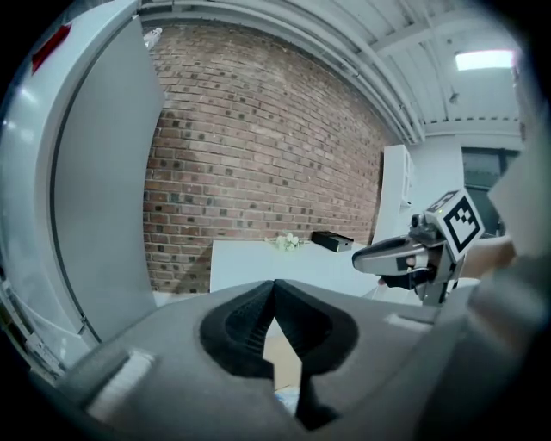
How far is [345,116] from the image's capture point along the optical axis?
1002mm

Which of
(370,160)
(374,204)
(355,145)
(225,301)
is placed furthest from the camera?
(374,204)

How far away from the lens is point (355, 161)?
3.753 ft

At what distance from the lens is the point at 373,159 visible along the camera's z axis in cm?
130.8

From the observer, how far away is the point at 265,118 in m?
0.71

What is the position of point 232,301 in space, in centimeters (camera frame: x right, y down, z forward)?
(-2.5, 4.9, 6.6)

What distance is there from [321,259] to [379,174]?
5.148ft

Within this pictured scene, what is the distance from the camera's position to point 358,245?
3.438ft

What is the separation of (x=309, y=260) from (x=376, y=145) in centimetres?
176.6

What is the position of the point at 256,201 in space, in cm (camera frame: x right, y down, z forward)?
(-12.0, -9.8, 79.2)

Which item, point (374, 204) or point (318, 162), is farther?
point (374, 204)

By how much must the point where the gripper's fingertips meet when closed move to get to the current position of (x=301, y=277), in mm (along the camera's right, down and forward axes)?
(96, 184, 374)

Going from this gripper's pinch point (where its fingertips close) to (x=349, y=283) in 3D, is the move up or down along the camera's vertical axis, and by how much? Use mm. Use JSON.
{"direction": "down", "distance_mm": 221}

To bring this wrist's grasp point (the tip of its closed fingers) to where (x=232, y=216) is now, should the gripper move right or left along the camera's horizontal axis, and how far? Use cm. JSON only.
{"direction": "left", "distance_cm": 26.0}

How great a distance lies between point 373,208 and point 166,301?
7.318ft

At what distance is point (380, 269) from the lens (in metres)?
0.14

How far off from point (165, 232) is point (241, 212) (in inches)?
18.00

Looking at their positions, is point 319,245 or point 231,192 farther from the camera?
point 319,245

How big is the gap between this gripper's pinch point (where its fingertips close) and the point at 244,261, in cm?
48.3

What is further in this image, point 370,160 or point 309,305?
point 370,160

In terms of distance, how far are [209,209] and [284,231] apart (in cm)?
51.0

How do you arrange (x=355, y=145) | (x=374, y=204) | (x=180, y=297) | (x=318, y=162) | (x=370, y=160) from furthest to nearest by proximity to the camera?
(x=374, y=204)
(x=370, y=160)
(x=355, y=145)
(x=318, y=162)
(x=180, y=297)

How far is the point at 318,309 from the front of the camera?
0.06m

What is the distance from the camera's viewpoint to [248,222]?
0.80m

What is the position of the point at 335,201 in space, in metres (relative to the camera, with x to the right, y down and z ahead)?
(0.527, -0.140, 1.086)

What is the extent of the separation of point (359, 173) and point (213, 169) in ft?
4.44

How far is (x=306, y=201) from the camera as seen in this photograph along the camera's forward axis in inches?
37.46
